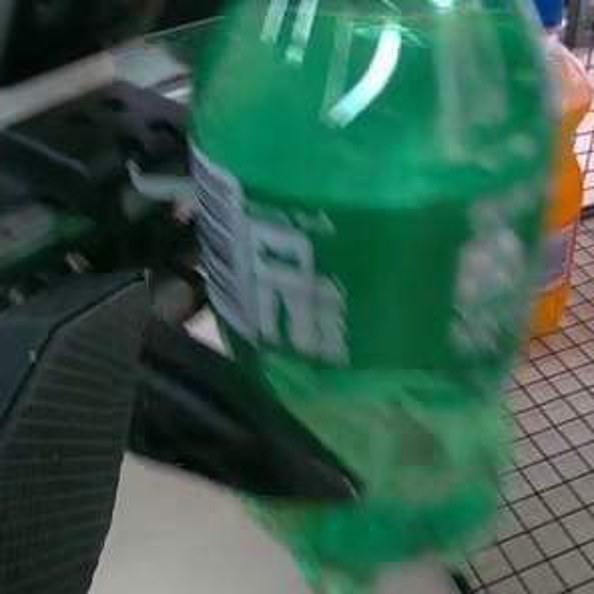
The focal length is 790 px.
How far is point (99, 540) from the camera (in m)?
0.083
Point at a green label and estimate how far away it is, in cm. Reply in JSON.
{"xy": [326, 285], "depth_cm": 12.4}
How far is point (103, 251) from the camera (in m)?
0.170
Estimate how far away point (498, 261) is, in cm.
12.9
